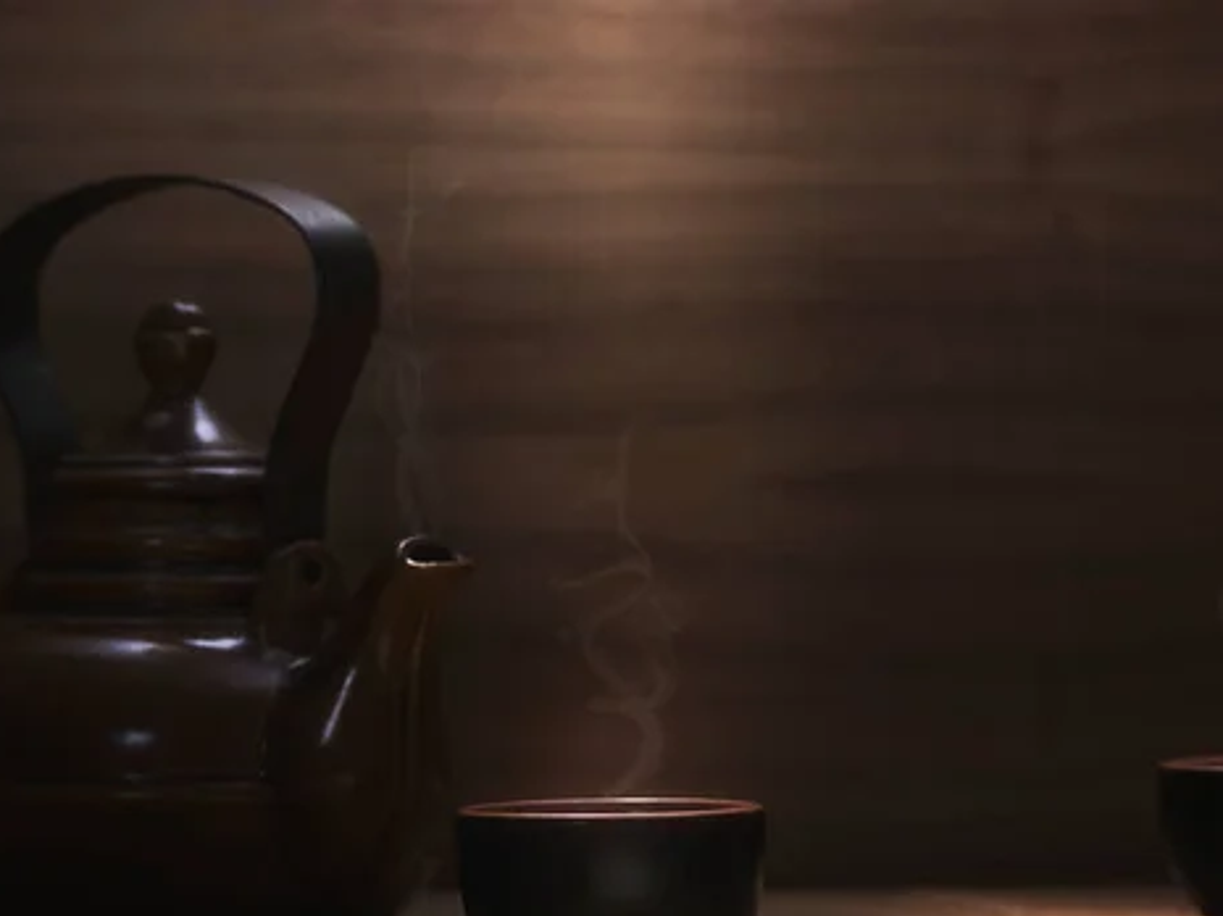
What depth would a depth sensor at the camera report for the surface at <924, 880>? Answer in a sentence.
Its depth is about 1.49 m.
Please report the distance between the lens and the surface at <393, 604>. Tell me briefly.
Depth: 1.25 m.
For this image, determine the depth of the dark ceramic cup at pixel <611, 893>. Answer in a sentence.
I'd estimate 1.15 m.
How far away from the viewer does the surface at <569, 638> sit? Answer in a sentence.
The surface at <569, 638> sits about 1.48 m away.
